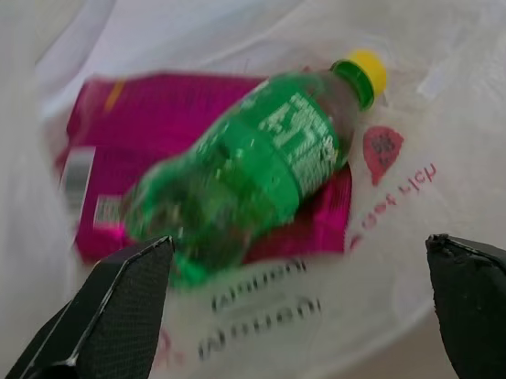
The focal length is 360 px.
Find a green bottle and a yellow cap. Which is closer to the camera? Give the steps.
Green bottle: pixel (242, 183), depth ≈ 14.4 cm
Yellow cap: pixel (367, 61), depth ≈ 18.3 cm
Depths: 14.4 < 18.3
Answer: green bottle
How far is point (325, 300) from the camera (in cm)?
15.3
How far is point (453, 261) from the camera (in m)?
0.087
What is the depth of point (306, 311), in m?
0.154
